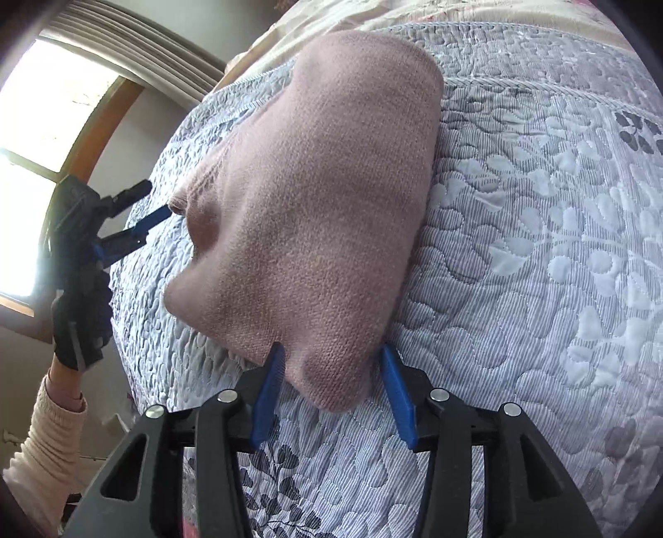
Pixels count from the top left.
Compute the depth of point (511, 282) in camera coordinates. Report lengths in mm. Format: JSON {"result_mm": 115}
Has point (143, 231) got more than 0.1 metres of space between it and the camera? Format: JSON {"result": true}
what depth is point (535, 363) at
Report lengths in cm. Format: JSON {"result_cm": 9.3}
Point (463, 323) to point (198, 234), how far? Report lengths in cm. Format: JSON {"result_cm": 21.1}
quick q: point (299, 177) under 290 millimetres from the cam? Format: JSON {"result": true}
